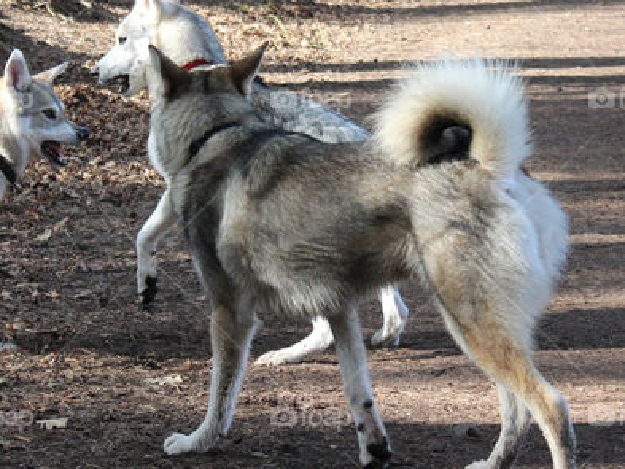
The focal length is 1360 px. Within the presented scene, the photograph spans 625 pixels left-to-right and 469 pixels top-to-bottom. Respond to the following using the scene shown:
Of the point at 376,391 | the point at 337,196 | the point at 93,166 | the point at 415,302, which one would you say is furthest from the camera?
the point at 93,166

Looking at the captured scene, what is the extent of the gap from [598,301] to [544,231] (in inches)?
124

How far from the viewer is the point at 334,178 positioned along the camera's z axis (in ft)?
18.4

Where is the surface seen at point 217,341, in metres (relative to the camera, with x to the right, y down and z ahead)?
(-0.42, 0.46, 5.98)

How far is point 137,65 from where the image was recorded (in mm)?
8608

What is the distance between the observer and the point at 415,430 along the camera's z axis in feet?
21.2

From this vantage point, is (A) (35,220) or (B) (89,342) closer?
(B) (89,342)

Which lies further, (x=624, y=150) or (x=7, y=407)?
(x=624, y=150)

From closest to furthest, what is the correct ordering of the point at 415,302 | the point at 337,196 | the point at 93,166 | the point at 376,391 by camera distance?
the point at 337,196, the point at 376,391, the point at 415,302, the point at 93,166

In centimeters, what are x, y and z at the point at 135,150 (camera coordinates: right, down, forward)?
(-155, -74, 1194)

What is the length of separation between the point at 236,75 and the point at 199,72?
19 cm

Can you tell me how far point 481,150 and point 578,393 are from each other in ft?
6.71

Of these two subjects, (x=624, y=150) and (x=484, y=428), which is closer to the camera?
(x=484, y=428)

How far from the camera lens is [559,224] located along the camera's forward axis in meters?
5.52

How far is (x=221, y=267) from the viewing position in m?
5.96

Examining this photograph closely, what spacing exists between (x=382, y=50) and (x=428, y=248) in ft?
37.7

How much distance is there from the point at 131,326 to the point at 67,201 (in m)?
2.85

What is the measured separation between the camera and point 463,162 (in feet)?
17.5

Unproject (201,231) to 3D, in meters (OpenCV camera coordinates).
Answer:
(-0.49, -0.01, 6.04)

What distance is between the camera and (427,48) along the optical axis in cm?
1663

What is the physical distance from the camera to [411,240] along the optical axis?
17.6 feet

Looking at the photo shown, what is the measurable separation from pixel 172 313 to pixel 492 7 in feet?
43.1

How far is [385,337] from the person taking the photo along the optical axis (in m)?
7.72
